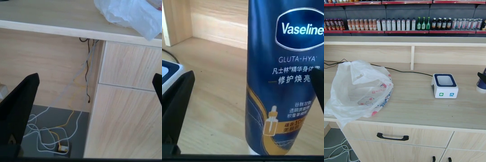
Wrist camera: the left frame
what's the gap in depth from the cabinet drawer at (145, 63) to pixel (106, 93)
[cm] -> 8.1
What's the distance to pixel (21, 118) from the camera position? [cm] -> 9.1
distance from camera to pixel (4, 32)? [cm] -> 86.2
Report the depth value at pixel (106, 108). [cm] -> 42.7
